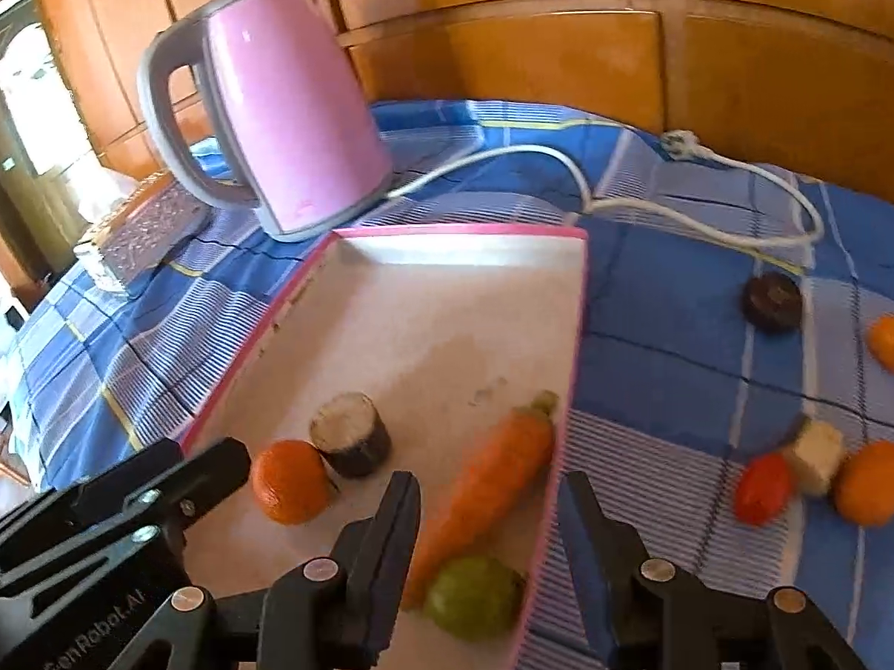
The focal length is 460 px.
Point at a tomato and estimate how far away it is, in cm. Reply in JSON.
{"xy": [766, 480], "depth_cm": 15.5}
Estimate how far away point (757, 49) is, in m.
0.276
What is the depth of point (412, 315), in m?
0.278
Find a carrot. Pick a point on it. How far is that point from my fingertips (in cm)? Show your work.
Where the fingertips would meet: at (492, 487), depth ≈ 12.9 cm
Carrot: at (507, 460), depth ≈ 17.3 cm
Ahead = object depth - fingertip depth = 17.3 - 12.9 = 4.4 cm
Right of the fingertips ≈ 0.6 cm
Down from the fingertips ≈ 0.2 cm
Distance = sqrt(ahead^2 + right^2 + down^2) = sqrt(4.4^2 + 0.6^2 + 0.2^2) = 4.4 cm
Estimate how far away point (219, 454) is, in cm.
13.4
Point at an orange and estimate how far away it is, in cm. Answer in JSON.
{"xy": [289, 480], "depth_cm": 17.2}
